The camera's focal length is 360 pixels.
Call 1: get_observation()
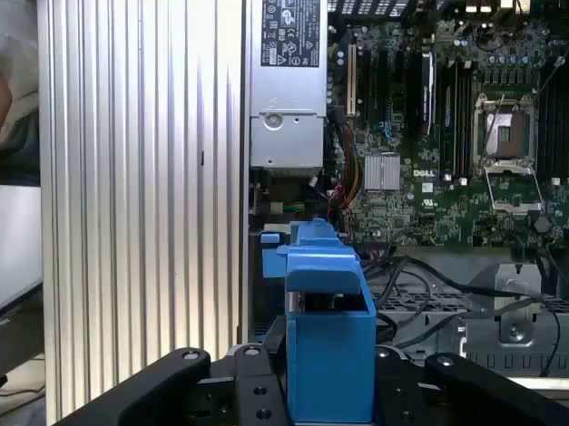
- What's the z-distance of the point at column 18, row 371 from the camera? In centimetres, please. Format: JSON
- {"result_cm": 58.4}
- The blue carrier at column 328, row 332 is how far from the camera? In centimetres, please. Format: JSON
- {"result_cm": 9.8}
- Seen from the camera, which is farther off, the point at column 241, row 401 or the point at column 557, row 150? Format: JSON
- {"result": "point at column 557, row 150"}
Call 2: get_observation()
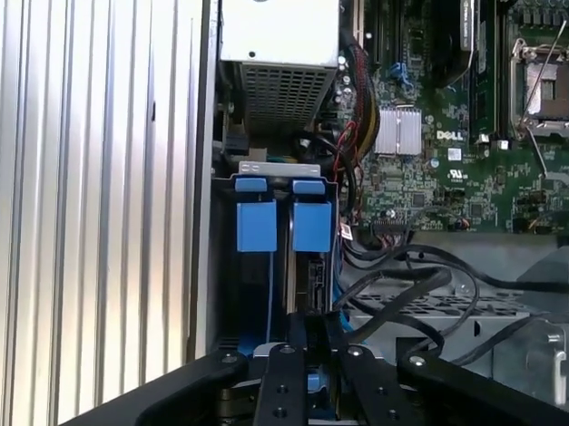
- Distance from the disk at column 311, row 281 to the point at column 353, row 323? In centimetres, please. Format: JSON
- {"result_cm": 7.2}
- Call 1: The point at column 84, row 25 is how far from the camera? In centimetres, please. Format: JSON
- {"result_cm": 46.2}
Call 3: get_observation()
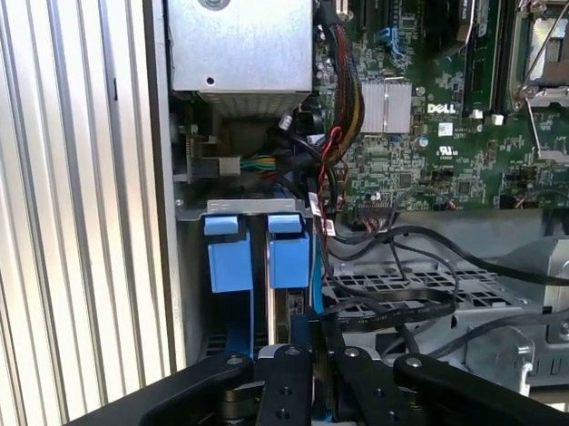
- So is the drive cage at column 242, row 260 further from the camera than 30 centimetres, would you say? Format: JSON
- {"result": false}
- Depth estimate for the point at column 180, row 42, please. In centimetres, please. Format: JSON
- {"result_cm": 15.5}
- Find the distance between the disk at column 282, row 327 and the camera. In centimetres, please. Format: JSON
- {"result_cm": 19.9}
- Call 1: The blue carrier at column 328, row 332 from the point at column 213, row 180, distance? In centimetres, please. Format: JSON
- {"result_cm": 39.4}
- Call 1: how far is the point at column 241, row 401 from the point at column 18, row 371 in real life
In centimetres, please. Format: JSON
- {"result_cm": 69.5}
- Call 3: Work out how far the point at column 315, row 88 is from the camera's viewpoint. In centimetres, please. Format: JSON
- {"result_cm": 30.0}
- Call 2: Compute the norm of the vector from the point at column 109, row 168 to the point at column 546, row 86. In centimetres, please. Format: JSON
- {"result_cm": 42.8}
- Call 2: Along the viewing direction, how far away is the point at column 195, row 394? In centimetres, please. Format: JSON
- {"result_cm": 9.0}
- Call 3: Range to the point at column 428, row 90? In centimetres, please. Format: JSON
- {"result_cm": 31.4}
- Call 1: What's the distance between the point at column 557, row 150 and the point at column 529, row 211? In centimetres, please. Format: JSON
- {"result_cm": 8.2}
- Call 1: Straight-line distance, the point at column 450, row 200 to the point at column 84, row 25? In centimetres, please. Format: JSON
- {"result_cm": 52.0}
